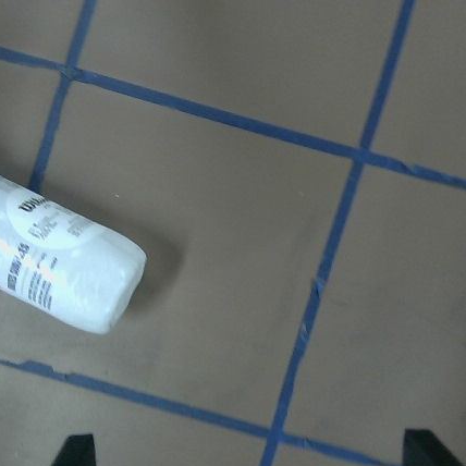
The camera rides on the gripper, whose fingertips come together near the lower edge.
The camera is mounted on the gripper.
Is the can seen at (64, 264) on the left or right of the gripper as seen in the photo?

Left for the can seen at (64, 264).

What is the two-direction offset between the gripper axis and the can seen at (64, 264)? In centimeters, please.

Go 10.8 centimeters left and 3.6 centimeters up.

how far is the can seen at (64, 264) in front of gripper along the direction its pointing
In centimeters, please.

Approximately 18.3 centimeters.

